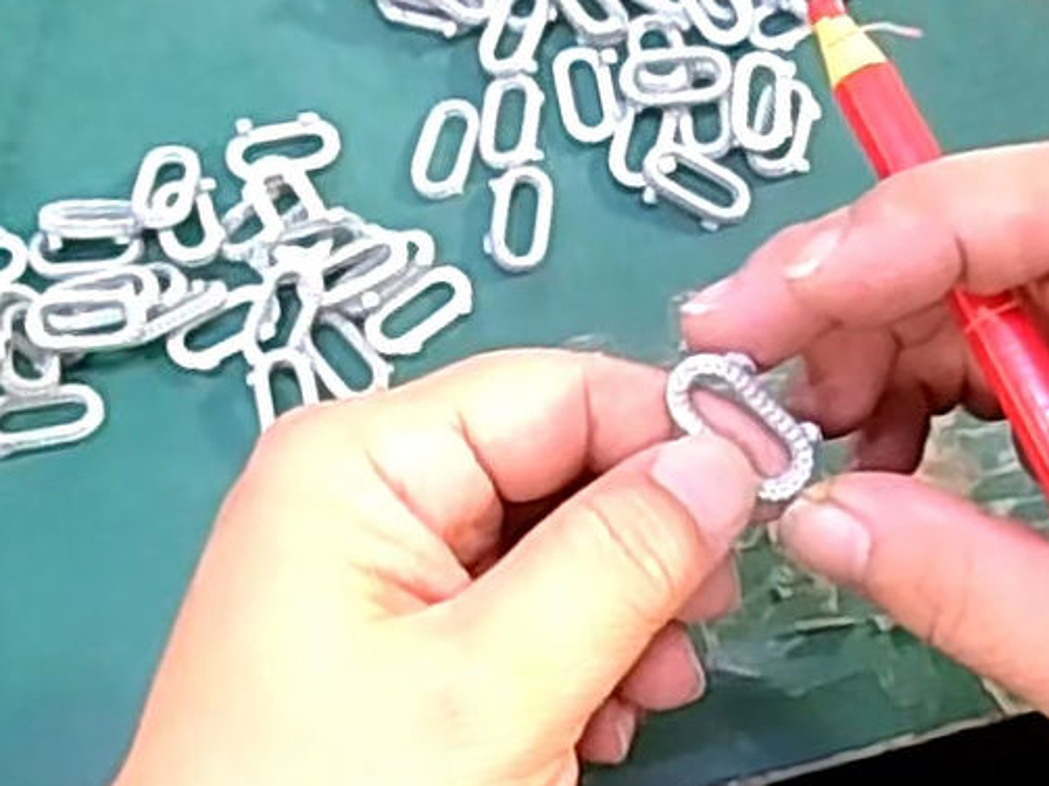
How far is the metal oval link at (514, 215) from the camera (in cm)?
32.0
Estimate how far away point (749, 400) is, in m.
0.21
